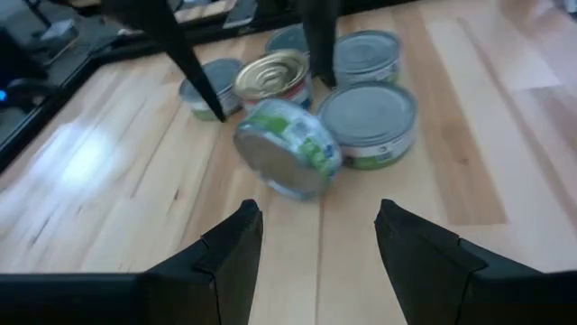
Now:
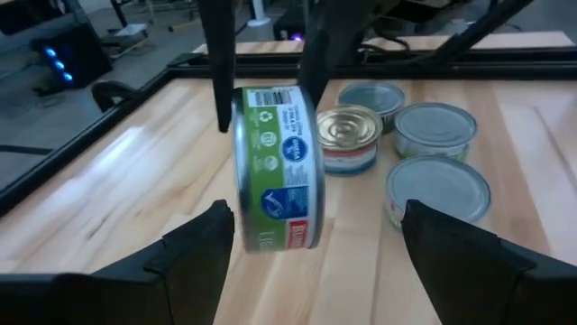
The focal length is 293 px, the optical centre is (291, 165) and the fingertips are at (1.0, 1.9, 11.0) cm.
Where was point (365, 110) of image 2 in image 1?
[291, 52]
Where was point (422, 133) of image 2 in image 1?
[350, 63]
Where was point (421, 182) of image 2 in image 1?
[353, 109]
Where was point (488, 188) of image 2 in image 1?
[412, 100]
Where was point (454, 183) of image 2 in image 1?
[383, 103]
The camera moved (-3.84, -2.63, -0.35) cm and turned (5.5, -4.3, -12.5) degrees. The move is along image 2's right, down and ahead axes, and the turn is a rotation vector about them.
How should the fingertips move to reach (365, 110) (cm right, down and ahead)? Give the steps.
Match in image 1: (291, 52)
Lens distortion: small
With the camera's turn undone = (291, 52) rotated by (-5.5, 4.3, 12.5) degrees = (333, 87)
Disparity in x = 333 - 365 = -32 px
Pixels from centre = 333 - 291 = 42 px
Depth = (focal length * move right - pixels from centre * move ahead) / disparity = (293 * (-3.84) - 42 * (-0.35)) / (-32) = (-1125.12 - (-14.7)) / (-32) = -1110.42 / (-32) = 34.7 cm
Right of the camera = (x - centre x) * depth / focal length = (365 - 291) * 34.7 / 293 = 8.8 cm
Down from the camera = (y - centre y) * depth / focal length = (110 - 165) * 34.7 / 293 = -6.5 cm
From the fingertips = (right, down, depth) - fingertips = (8.8, -6.5, 34.7) - (1.0, 1.9, 11.0) = (7.8, -8.4, 23.7) cm
Between the fingers? no
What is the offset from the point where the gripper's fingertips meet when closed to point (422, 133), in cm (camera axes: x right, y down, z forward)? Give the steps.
Match in image 1: (350, 63)
Lens distortion: small
With the camera's turn undone = (350, 63) rotated by (-5.5, 4.3, 12.5) degrees = (389, 109)
Disparity in x = 389 - 422 = -33 px
Pixels from centre = 389 - 291 = 98 px
Depth = (focal length * move right - pixels from centre * move ahead) / disparity = (293 * (-3.84) - 98 * (-0.35)) / (-33) = (-1125.12 - (-34.3)) / (-33) = -1090.82 / (-33) = 33.1 cm
Right of the camera = (x - centre x) * depth / focal length = (422 - 291) * 33.1 / 293 = 14.8 cm
Down from the camera = (y - centre y) * depth / focal length = (133 - 165) * 33.1 / 293 = -3.6 cm
From the fingertips = (right, down, depth) - fingertips = (14.8, -3.6, 33.1) - (1.0, 1.9, 11.0) = (13.8, -5.5, 22.1) cm
Between the fingers? no
